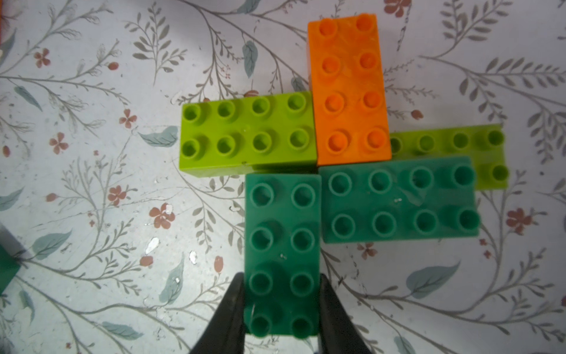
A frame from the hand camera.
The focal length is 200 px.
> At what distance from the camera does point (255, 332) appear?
around 7.7 centimetres
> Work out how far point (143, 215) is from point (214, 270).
around 6.0 centimetres
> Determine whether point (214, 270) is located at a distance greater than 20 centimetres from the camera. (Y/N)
N
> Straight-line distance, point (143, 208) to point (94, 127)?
around 6.6 centimetres
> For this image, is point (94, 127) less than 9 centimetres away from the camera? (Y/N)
N
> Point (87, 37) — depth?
around 14.5 centimetres
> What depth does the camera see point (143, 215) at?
around 13.4 centimetres
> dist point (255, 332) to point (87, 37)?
around 21.2 centimetres
